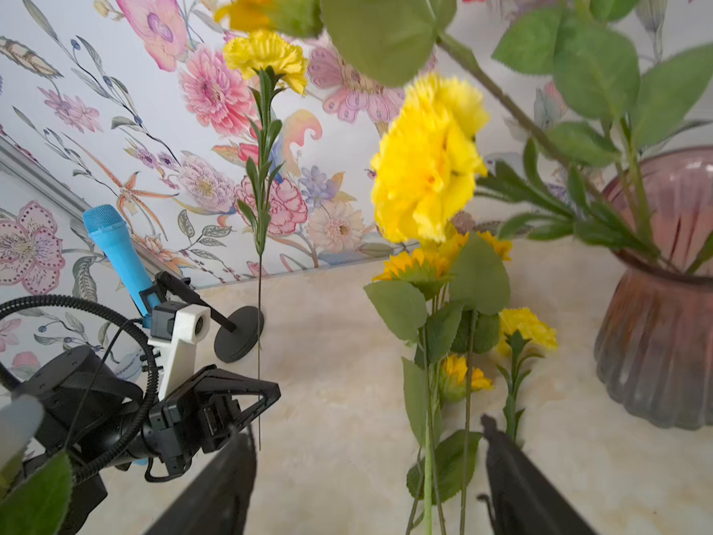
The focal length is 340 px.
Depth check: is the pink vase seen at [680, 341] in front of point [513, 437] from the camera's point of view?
yes
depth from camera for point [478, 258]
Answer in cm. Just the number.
39.1
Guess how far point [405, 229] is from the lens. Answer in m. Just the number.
0.140
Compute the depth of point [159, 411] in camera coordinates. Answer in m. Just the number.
0.318
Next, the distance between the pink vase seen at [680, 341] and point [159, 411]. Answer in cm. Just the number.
42.6
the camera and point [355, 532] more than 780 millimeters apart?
no
